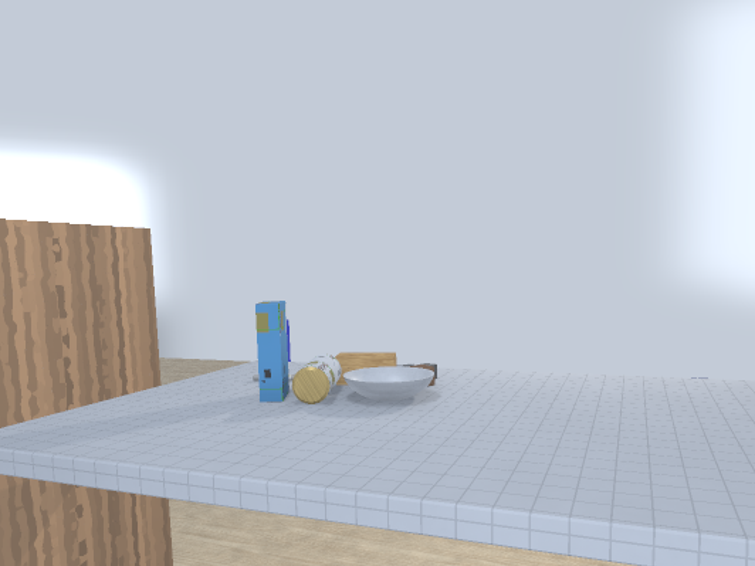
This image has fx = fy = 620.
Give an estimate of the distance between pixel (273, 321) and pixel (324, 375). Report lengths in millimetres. 106 mm
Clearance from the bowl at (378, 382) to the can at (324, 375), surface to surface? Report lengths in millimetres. 14 mm
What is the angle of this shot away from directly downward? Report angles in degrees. 88 deg
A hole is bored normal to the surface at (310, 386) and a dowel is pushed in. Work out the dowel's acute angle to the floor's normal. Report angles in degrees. 90 deg
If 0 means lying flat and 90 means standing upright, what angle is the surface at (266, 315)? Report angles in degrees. 90 deg
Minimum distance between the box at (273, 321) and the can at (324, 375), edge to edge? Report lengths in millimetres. 17 mm
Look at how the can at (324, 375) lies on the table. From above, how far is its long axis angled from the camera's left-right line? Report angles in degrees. 86 deg
